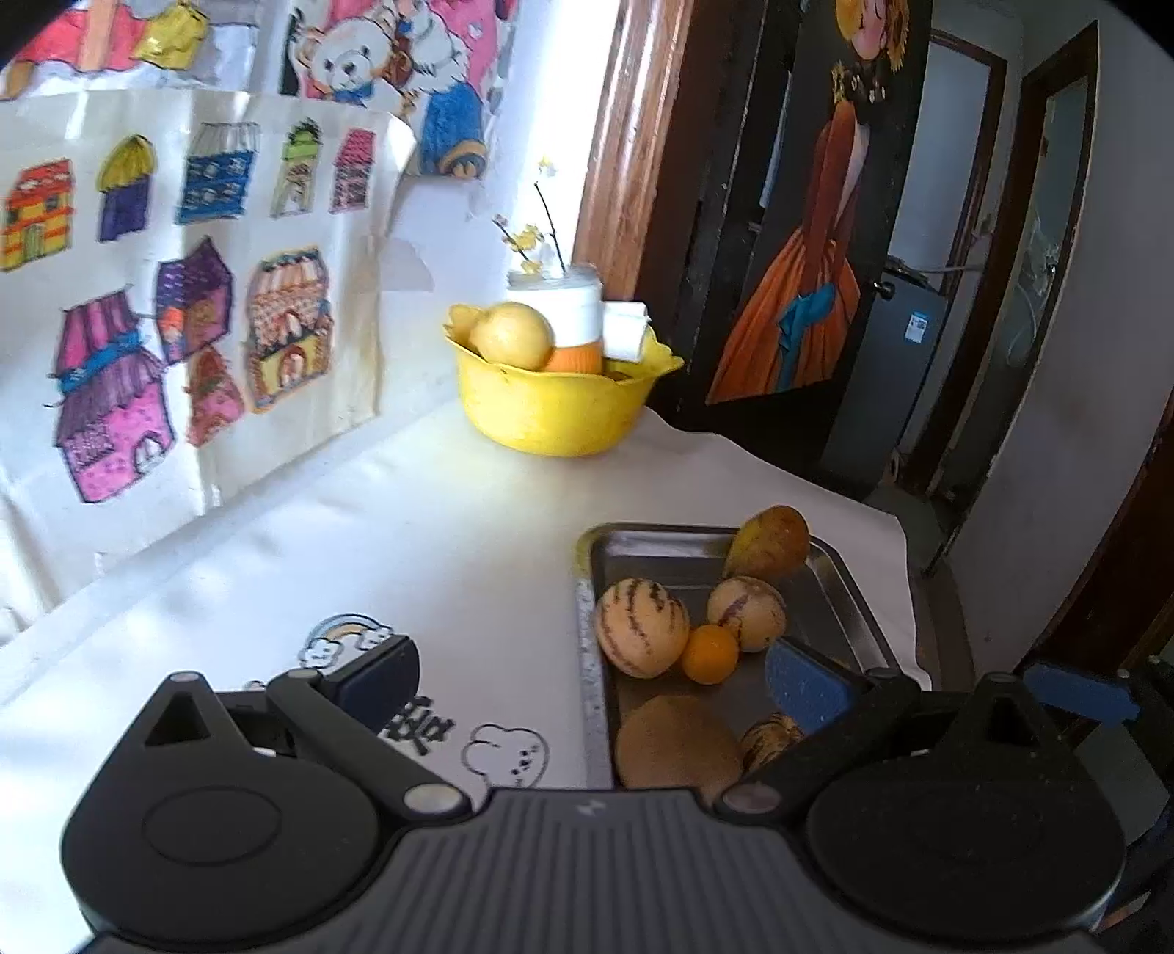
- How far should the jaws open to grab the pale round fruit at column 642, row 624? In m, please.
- 0.053 meters
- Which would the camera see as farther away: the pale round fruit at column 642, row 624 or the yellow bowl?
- the yellow bowl
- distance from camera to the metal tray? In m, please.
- 0.361 meters
